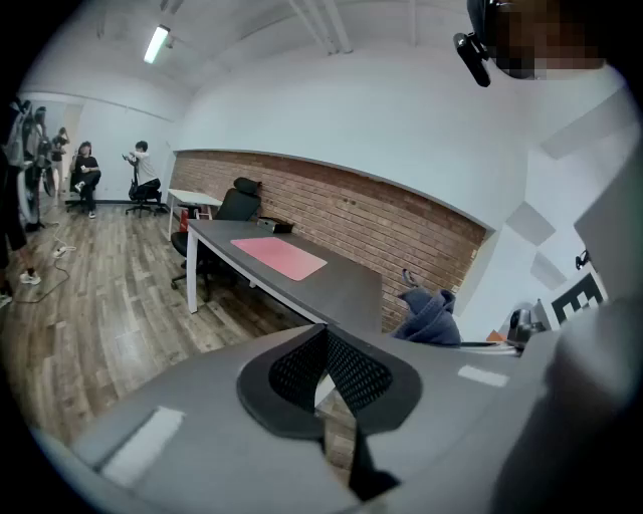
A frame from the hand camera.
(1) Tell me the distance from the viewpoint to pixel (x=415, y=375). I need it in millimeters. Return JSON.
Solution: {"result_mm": 44}
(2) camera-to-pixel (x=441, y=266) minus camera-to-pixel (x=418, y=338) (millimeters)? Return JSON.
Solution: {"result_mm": 873}
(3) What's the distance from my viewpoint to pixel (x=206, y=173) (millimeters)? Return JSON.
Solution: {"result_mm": 1929}
